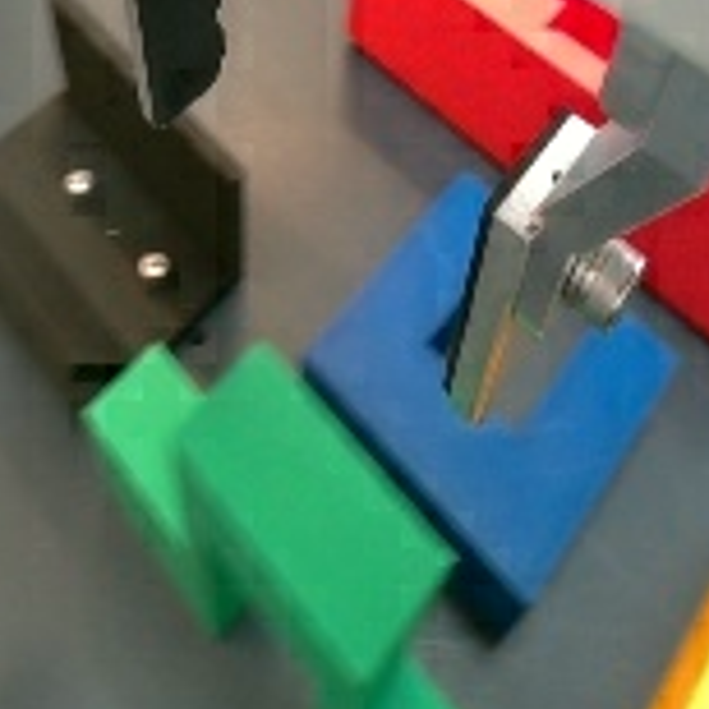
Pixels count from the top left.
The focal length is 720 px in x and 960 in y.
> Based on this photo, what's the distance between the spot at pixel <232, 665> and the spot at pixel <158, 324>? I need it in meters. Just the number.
0.106
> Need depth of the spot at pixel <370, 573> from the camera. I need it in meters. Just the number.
0.156
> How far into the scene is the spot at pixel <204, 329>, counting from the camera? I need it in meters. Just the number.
0.294
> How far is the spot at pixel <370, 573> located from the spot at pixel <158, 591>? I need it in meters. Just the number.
0.119
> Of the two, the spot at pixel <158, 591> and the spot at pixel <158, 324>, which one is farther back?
spot at pixel <158, 324>
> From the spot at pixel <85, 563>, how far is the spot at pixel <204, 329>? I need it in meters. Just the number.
0.086
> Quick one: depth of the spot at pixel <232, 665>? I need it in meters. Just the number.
0.239
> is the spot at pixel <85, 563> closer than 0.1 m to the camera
No
